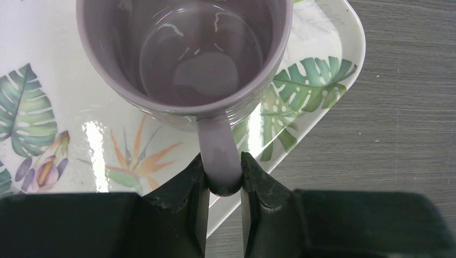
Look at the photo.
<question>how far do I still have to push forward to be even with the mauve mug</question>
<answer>78mm.</answer>
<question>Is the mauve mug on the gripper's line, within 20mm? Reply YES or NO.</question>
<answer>NO</answer>
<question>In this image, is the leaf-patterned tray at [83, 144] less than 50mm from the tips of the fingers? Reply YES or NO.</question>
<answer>NO</answer>
